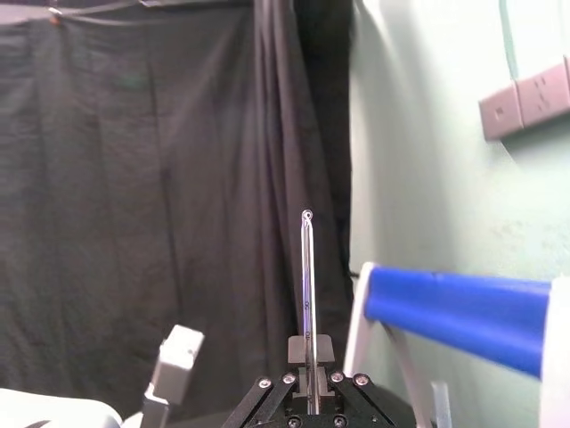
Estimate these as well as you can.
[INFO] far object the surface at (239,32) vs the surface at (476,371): the surface at (239,32)
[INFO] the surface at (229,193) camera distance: 1188 mm
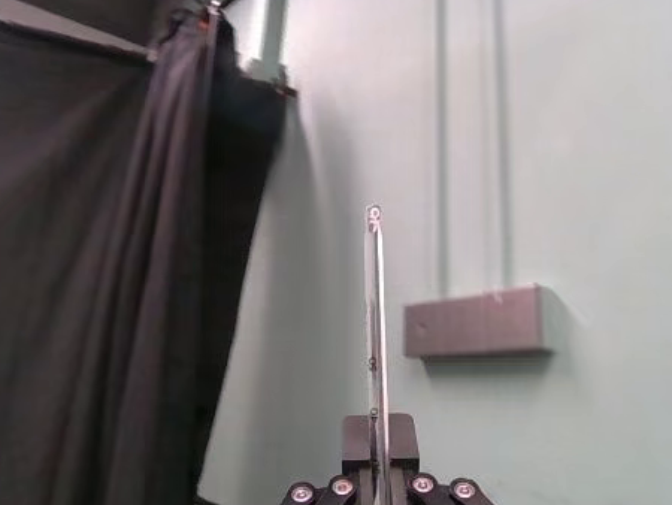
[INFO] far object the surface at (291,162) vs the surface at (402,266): the surface at (291,162)
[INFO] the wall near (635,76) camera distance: 767 mm
